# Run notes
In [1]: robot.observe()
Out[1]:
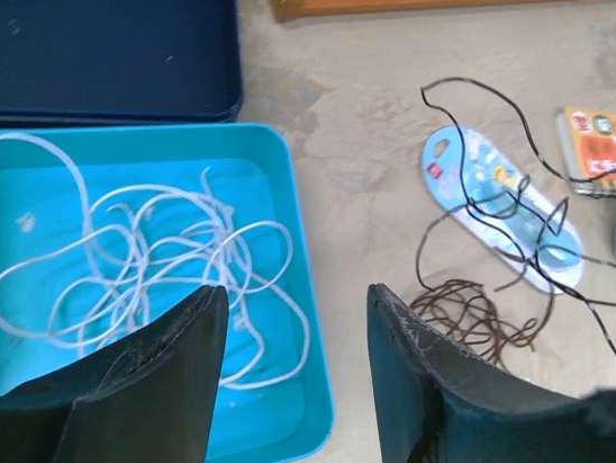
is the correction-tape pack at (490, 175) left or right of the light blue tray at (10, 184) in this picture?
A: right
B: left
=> A
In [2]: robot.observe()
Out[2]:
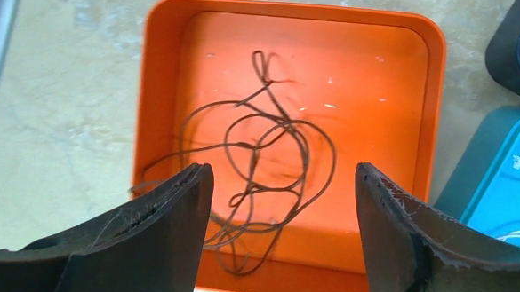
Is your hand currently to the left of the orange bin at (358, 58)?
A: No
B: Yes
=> B
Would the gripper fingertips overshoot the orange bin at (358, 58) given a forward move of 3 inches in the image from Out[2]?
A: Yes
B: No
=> B
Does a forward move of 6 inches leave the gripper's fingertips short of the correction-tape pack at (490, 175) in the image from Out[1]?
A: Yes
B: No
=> A
